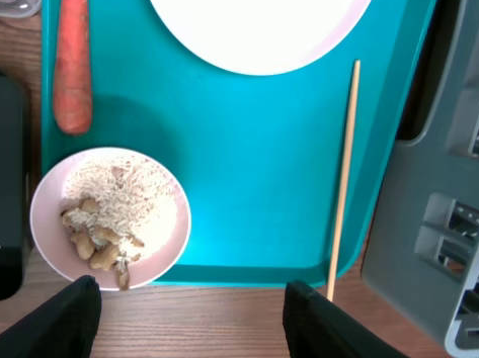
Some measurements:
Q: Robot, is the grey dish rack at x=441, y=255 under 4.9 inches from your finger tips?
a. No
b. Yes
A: a
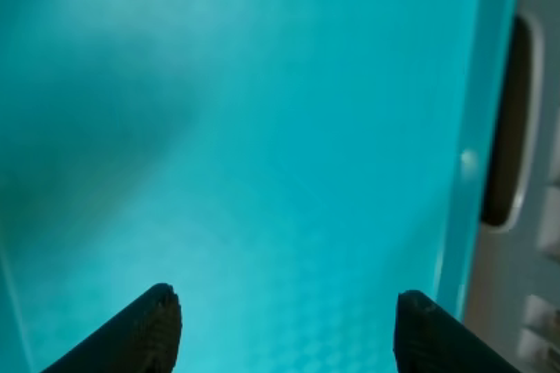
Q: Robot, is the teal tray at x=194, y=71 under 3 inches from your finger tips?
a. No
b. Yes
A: a
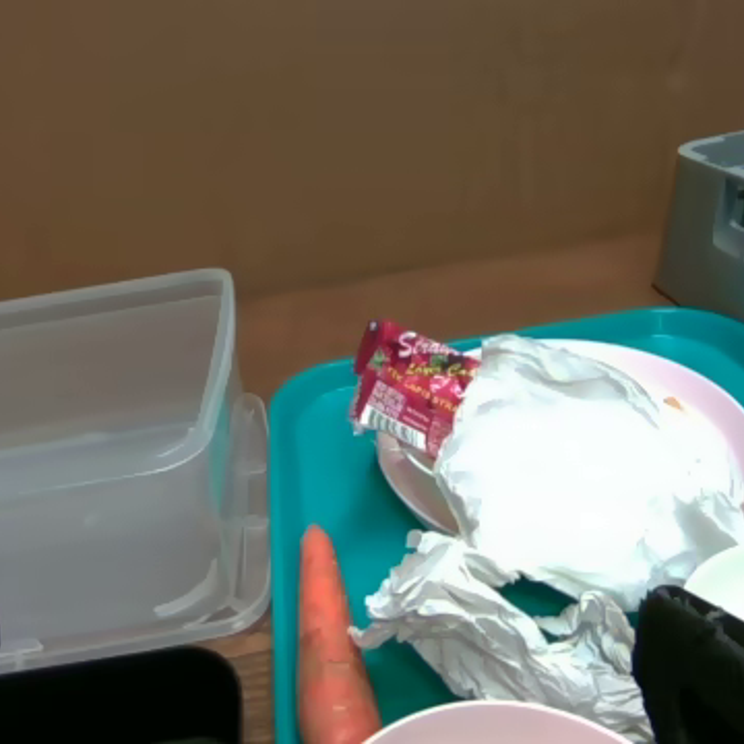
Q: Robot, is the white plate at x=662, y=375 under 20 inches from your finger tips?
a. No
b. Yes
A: b
